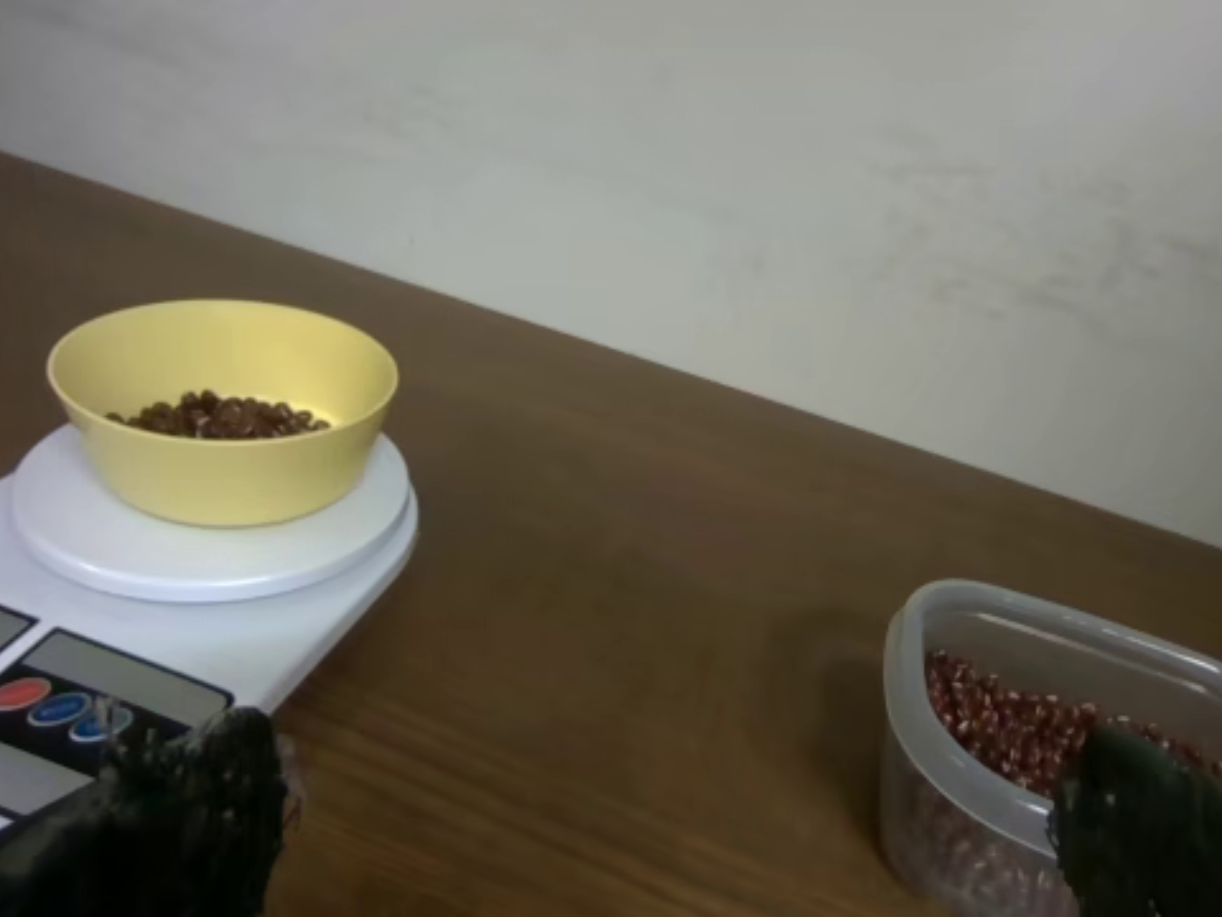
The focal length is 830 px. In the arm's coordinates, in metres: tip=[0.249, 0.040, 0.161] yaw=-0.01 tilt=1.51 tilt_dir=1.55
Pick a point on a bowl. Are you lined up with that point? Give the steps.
Bowl: pixel (220, 464)
Spot straight below the gripper: below the picture
Gap right in the picture: about -0.142 m
Gap up in the picture: about 0.177 m
Picture right, in the arm's axes = (cos(yaw), sin(yaw)) = (cos(-0.01), sin(-0.01)) = (1.000, -0.010)
Picture up, in the arm's axes = (-sin(yaw), cos(yaw)) = (0.010, 1.000)
Move = gap right * picture right + gap up * picture up = -0.142 * (1.000, -0.010) + 0.177 * (0.010, 1.000) = (-0.140, 0.178) m
Target = tip + move = (0.249, 0.040) + (-0.140, 0.178) = (0.109, 0.218) m
Distance to move = sqrt((-0.140)^2 + 0.178^2) = 0.226 m
Lined up (within 0.02 m)? 0.226 >= 0.02, so no
